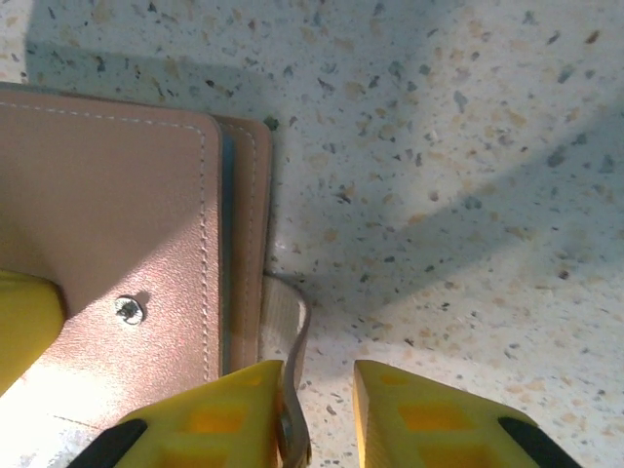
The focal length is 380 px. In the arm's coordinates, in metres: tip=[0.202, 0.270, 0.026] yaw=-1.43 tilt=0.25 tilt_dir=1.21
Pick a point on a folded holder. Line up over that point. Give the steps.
Folded holder: pixel (107, 214)
Where the gripper would land: (331, 340)
Error right in the image ≈ -0.053 m
Error up in the image ≈ 0.039 m
Image right, in the arm's axes = (cos(yaw), sin(yaw)) = (cos(-1.43), sin(-1.43)) = (0.140, -0.990)
Image up, in the arm's axes = (-sin(yaw), cos(yaw)) = (0.990, 0.140)
Move = error right · image right + error up · image up = -0.053 · (0.140, -0.990) + 0.039 · (0.990, 0.140) = (0.031, 0.058) m
Target = tip + move = (0.202, 0.270) + (0.031, 0.058) = (0.233, 0.328) m
Length of the move = √(0.031² + 0.058²) = 0.066 m
Already lined up (within 0.02 m)? 0.066 ≥ 0.02, so no
